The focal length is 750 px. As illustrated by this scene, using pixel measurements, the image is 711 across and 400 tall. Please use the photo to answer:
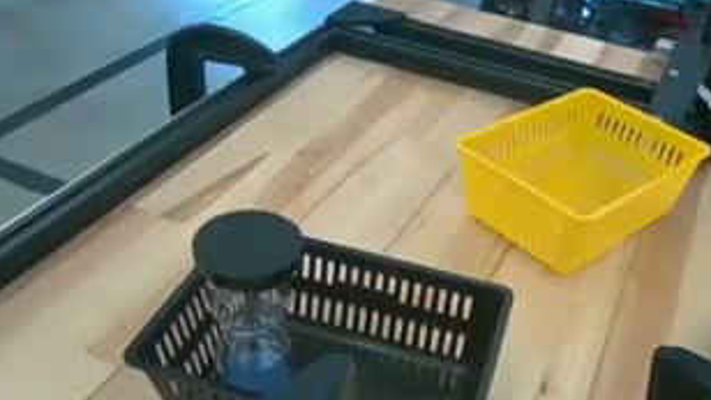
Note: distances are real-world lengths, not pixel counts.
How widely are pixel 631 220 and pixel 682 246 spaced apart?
53 mm

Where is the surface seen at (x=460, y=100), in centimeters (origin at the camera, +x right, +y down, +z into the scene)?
(9.5, -8.8, 66.5)

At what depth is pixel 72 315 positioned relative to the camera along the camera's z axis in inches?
16.91

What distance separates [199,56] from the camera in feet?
2.167

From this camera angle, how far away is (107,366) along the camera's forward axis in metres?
0.399

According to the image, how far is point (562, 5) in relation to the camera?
2.513 metres

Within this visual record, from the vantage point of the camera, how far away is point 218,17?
300.4 cm

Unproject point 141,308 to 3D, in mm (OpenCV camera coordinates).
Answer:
(-119, 62, 436)

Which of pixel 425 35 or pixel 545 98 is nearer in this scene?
pixel 545 98

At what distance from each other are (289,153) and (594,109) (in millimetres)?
235

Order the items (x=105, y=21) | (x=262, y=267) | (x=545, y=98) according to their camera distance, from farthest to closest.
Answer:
(x=105, y=21) → (x=545, y=98) → (x=262, y=267)

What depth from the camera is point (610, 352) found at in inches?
16.23

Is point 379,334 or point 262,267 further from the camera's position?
point 379,334

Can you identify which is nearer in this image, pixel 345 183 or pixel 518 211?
pixel 518 211

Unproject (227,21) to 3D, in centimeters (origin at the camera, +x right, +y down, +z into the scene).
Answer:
(-47.7, -67.6, 299.1)

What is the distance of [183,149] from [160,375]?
0.865 feet

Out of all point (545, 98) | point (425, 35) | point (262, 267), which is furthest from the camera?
point (425, 35)

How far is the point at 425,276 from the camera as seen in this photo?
384 mm

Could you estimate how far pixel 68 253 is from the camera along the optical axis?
1.553 ft

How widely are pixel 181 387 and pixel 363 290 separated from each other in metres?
0.109

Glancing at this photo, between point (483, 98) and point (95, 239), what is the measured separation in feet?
1.155

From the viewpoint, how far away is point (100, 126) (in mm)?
2308

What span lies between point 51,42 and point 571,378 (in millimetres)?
2708
